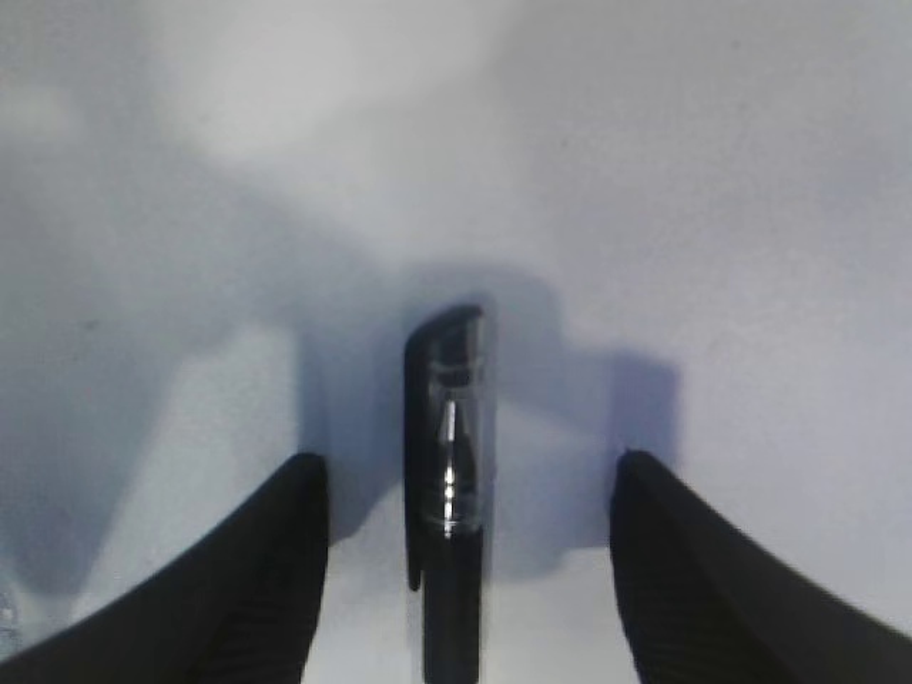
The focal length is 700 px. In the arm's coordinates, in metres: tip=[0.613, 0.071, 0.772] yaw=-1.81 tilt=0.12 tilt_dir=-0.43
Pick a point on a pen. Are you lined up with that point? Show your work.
Pen: pixel (445, 355)
Where the gripper would land: (469, 503)
Offset right in the picture: about -0.004 m
Offset up in the picture: about 0.030 m
Picture right, in the arm's axes = (cos(yaw), sin(yaw)) = (cos(-1.81), sin(-1.81)) = (-0.237, -0.972)
Picture up, in the arm's axes = (-sin(yaw), cos(yaw)) = (0.972, -0.237)
Move = offset right * picture right + offset up * picture up = -0.004 * (-0.237, -0.972) + 0.030 * (0.972, -0.237) = (0.030, -0.003) m
Target = tip + move = (0.613, 0.071) + (0.030, -0.003) = (0.643, 0.068) m
Length of the move = sqrt(0.030^2 + (-0.003)^2) = 0.030 m
Lined up (within 0.02 m)? 0.030 >= 0.02, so no
